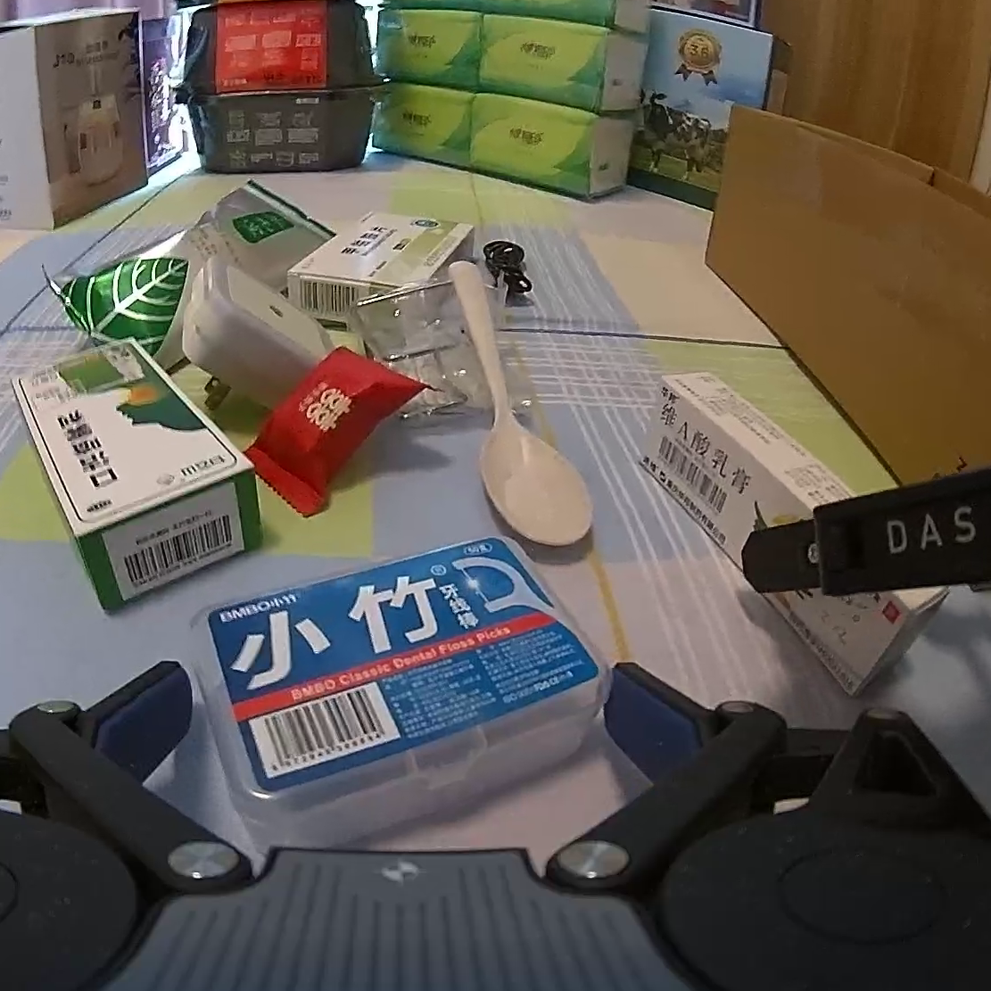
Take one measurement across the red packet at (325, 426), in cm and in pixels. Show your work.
Physical size ≈ 5.7 cm
Edge pixels: (273, 489), (378, 364)
Size in the image = √((378 − 273)² + (489 − 364)²) = 163 px
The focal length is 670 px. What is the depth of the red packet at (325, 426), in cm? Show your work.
Distance from the camera = focal length × physical size ÷ size in the image = 670 × 5.7 ÷ 163 = 23.4 cm
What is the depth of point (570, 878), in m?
0.058
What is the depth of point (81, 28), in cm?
39.4
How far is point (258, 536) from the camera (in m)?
0.205
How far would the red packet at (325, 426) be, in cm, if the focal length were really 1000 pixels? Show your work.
Distance from the camera = focal length × physical size ÷ size in the image = 1000 × 5.7 ÷ 163 = 35.0 cm
